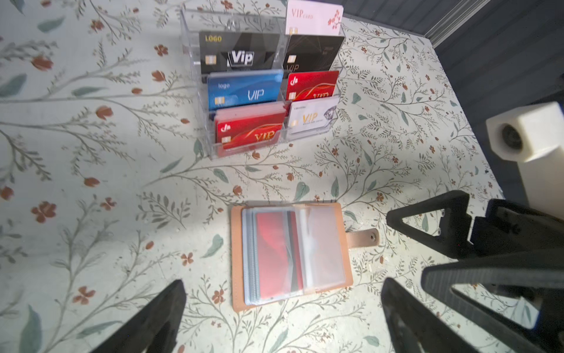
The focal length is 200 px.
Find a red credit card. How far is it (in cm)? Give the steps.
Location: (308, 85)
Edge pixels: (311, 72), (313, 98)
Apparent size = √((313 - 311)² + (98 - 72)²) = 26 px
Physical size ≈ 3.4 cm
Distance from the camera = focal length · physical size / apparent size = 200 · 3.4 / 26 = 26.2 cm
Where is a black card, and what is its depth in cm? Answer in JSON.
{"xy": [312, 52], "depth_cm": 25.8}
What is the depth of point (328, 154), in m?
0.32
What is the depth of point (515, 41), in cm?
48.8
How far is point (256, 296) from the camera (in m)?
0.21
